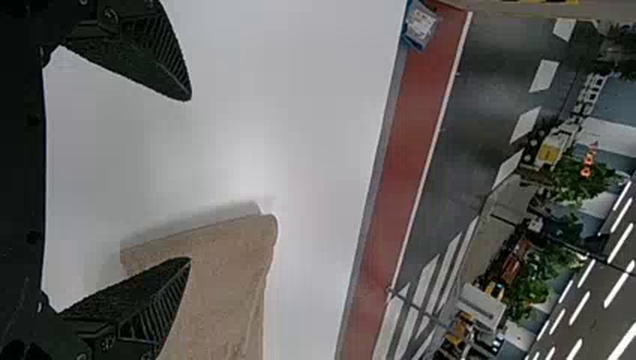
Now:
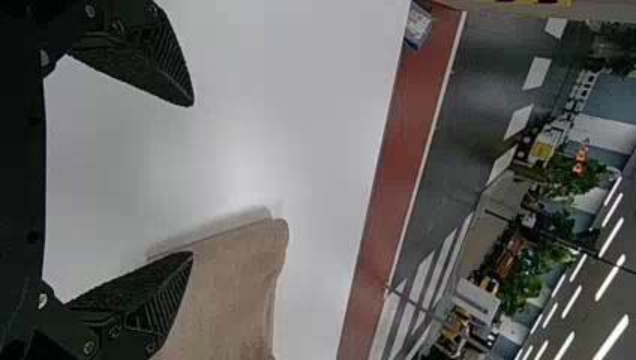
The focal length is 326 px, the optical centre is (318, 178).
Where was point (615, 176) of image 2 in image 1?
[625, 180]
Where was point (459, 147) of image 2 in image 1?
[464, 150]
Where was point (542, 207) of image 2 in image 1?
[549, 211]
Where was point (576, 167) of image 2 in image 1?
[584, 171]
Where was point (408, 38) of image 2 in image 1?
[413, 38]
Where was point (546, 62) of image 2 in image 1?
[554, 64]
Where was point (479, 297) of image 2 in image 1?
[484, 302]
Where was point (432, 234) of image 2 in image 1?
[437, 238]
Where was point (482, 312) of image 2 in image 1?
[487, 317]
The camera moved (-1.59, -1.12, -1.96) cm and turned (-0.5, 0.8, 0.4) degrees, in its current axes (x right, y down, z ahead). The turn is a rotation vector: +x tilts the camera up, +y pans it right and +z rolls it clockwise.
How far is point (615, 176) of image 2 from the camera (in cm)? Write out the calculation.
Same point in image 1: (625, 180)
Lens distortion: small
Corrected for the turn = (625, 180) rotated by (0.5, -0.8, -0.4) degrees = (617, 175)
Shift in x = 617 - 615 = 2 px, too small to triangulate
Depth by eye ≈ 938.9 cm
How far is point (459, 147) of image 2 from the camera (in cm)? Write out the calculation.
Same point in image 1: (464, 150)
Lens distortion: small
Corrected for the turn = (464, 150) rotated by (0.5, -0.8, -0.4) degrees = (458, 146)
Shift in x = 458 - 459 = -1 px, too small to triangulate
Depth by eye ≈ 398.1 cm
